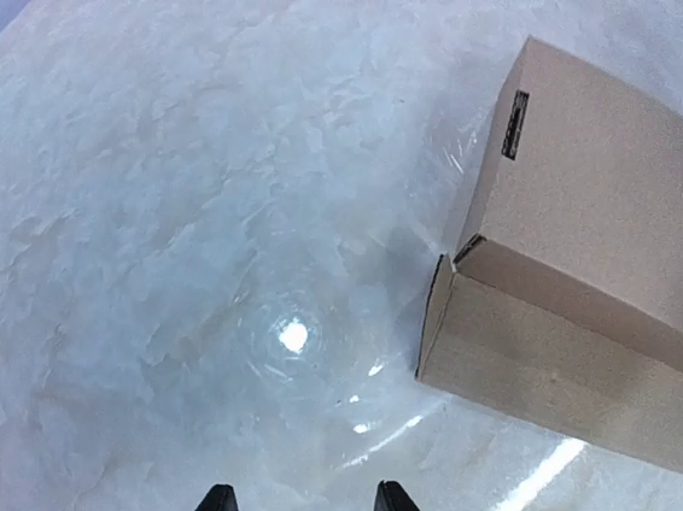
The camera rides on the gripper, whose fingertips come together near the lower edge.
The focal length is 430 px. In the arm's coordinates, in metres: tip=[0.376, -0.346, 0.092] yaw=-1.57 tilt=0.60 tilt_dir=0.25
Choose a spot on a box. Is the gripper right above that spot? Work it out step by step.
Box: pixel (554, 322)
Going straight down, the gripper lands at: (337, 430)
Offset right in the picture ≈ 0.100 m
Offset up in the picture ≈ 0.043 m
Picture right, in the arm's axes = (cos(yaw), sin(yaw)) = (cos(-1.57), sin(-1.57)) = (0.001, -1.000)
Picture up, in the arm's axes = (-sin(yaw), cos(yaw)) = (1.000, 0.001)
Move = offset right · picture right + offset up · picture up = 0.100 · (0.001, -1.000) + 0.043 · (1.000, 0.001) = (0.043, -0.100) m
Goal = tip + move = (0.376, -0.346) + (0.043, -0.100) = (0.419, -0.446) m
Length of the move = √(0.043² + (-0.100)²) = 0.109 m
Lined up (within 0.02 m)? 0.109 ≥ 0.02, so no
